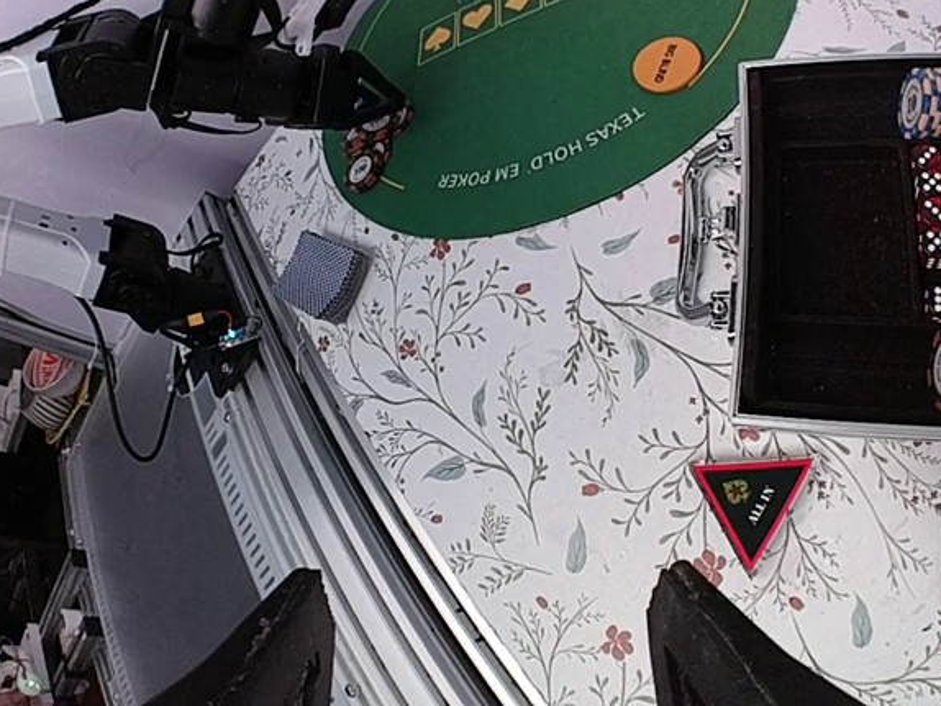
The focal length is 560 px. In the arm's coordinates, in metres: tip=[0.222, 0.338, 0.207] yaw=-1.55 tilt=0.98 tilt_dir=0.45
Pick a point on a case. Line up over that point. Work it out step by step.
Case: at (820, 308)
Going straight down, the gripper lands at: (702, 546)
Gap right in the picture ≈ 0.078 m
Gap up in the picture ≈ 0.105 m
Picture right, in the arm's axes = (cos(yaw), sin(yaw)) = (cos(-1.55), sin(-1.55)) = (0.021, -1.000)
Picture up, in the arm's axes = (-sin(yaw), cos(yaw)) = (1.000, 0.021)
Move = gap right × picture right + gap up × picture up = 0.078 × (0.021, -1.000) + 0.105 × (1.000, 0.021) = (0.107, -0.076) m
Target = tip + move = (0.222, 0.338) + (0.107, -0.076) = (0.329, 0.262) m
Length of the move = √(0.107² + (-0.076)²) = 0.131 m
Lined up before moving (within 0.02 m)? 0.131 ≥ 0.02, so no
